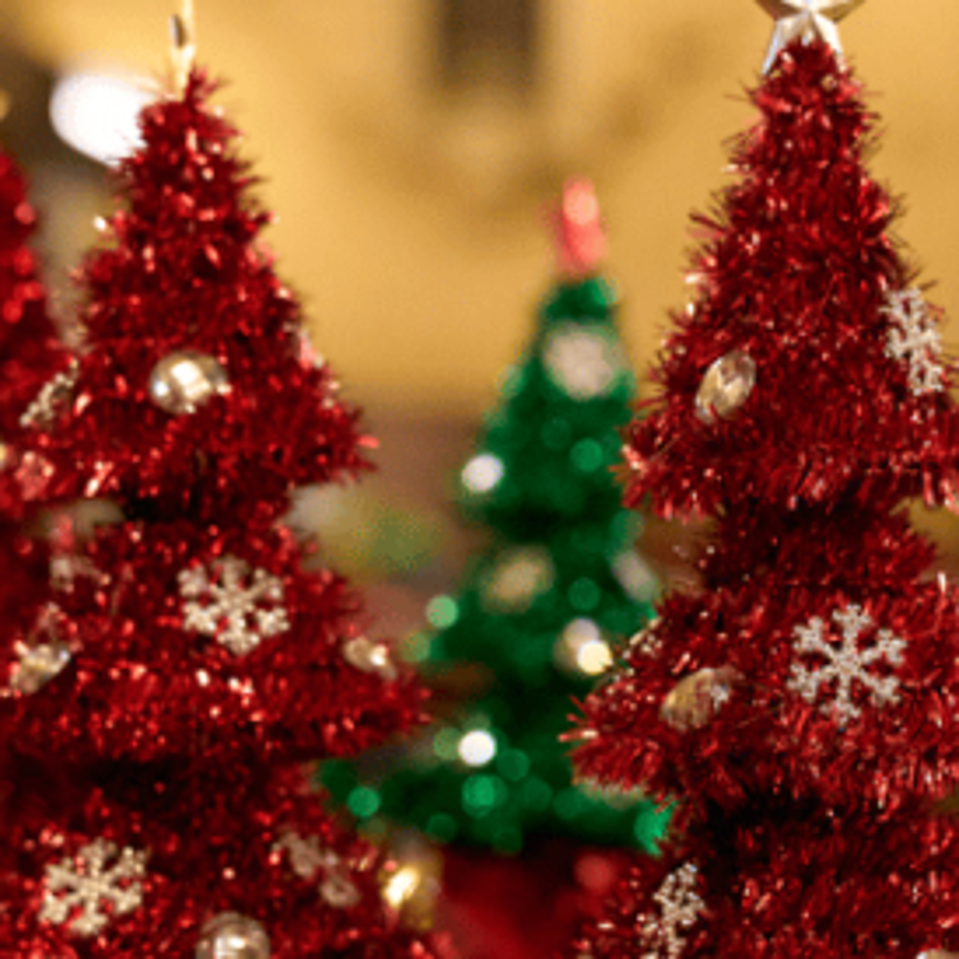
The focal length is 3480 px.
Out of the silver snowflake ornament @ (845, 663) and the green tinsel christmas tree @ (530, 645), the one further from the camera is the green tinsel christmas tree.
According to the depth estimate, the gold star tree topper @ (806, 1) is 59.4 centimeters from the camera.
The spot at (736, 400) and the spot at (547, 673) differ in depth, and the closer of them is the spot at (736, 400).
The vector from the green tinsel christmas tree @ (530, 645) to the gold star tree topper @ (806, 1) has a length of 39.3 centimeters.
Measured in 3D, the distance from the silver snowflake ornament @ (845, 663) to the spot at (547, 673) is 39.3 centimeters.
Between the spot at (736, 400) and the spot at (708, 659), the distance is 4.4 centimeters.
